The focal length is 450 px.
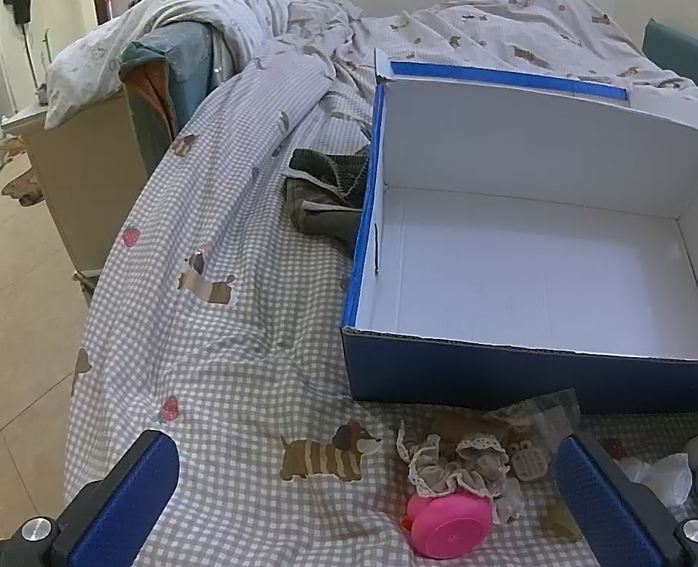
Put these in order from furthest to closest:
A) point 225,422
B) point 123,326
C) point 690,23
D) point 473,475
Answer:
1. point 690,23
2. point 123,326
3. point 225,422
4. point 473,475

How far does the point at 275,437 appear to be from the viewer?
0.950ft

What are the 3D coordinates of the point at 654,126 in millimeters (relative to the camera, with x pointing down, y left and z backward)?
(-145, -272, -317)

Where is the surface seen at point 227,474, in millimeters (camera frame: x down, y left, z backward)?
(124, 81, -269)

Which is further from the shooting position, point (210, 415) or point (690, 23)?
point (690, 23)

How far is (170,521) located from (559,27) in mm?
1498

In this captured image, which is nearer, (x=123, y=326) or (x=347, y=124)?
(x=123, y=326)

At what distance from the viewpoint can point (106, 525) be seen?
0.07 metres

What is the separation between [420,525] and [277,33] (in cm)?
123.8

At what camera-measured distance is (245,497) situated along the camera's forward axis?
25.8 cm

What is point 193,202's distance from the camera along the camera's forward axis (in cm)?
45.8

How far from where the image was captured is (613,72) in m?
1.02

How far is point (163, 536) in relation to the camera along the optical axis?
0.723ft

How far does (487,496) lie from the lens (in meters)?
0.22

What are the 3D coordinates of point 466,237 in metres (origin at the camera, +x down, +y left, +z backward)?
(-0.042, -0.107, -0.399)

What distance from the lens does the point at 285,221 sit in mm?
475

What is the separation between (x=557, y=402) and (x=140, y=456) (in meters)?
0.25

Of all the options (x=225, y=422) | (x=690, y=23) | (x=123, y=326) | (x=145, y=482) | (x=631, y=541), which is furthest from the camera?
(x=690, y=23)

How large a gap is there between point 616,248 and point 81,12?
3.99 m

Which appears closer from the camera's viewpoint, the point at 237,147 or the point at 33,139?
the point at 237,147

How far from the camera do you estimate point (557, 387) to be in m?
0.25

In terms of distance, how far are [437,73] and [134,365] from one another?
0.50 m

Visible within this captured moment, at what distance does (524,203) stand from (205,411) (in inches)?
13.65
